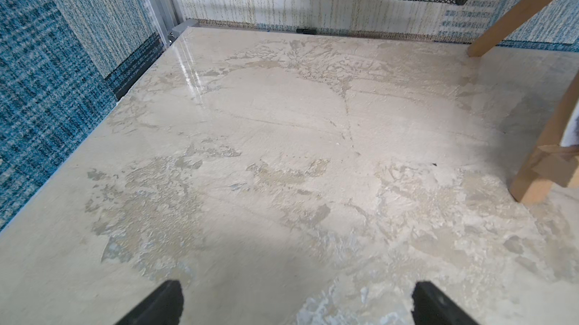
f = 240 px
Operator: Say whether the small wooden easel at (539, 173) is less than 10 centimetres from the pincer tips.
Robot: no
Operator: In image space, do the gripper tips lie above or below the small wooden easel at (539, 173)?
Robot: below
